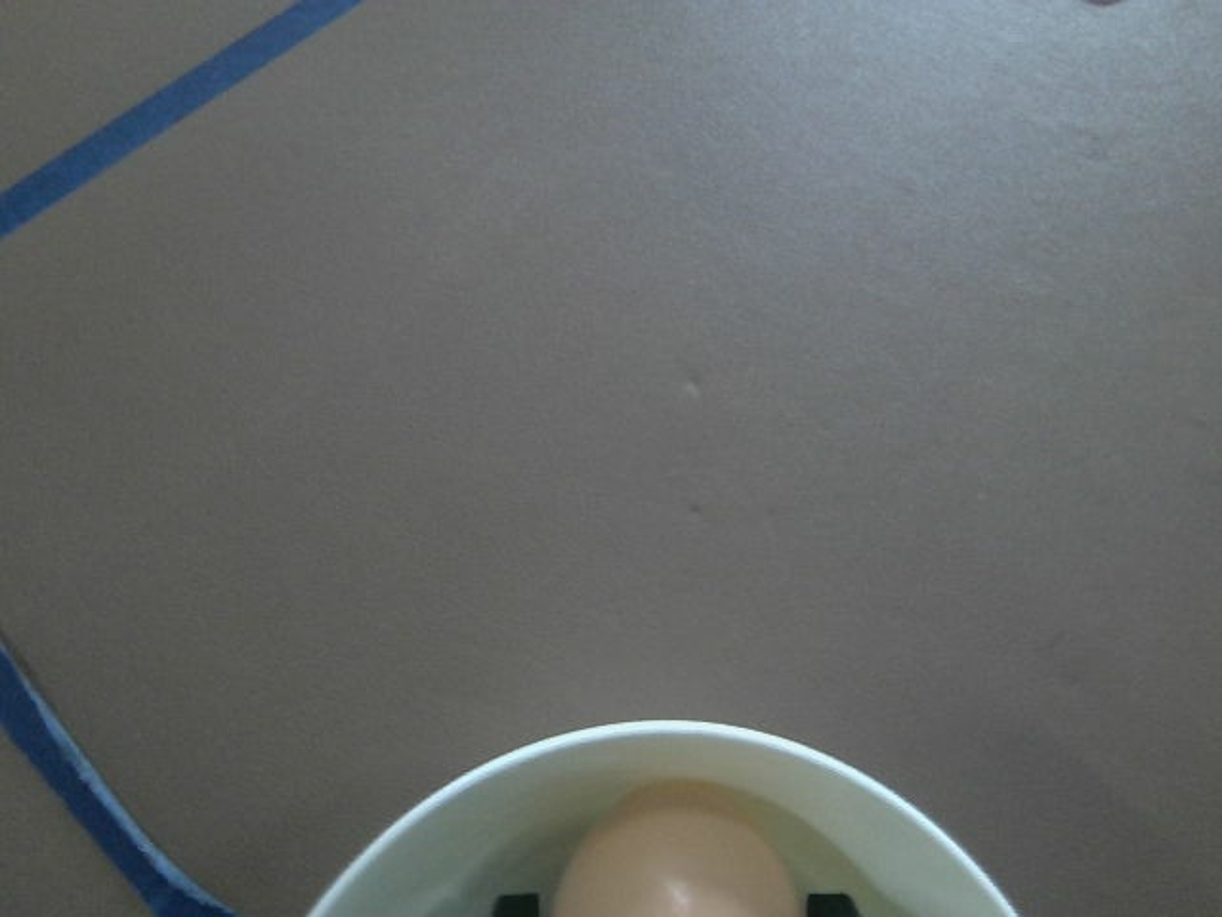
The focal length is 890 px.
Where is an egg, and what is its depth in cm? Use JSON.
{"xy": [676, 851], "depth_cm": 14.1}
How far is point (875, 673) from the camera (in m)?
0.188
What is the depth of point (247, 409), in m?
0.192
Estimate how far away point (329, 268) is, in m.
0.204
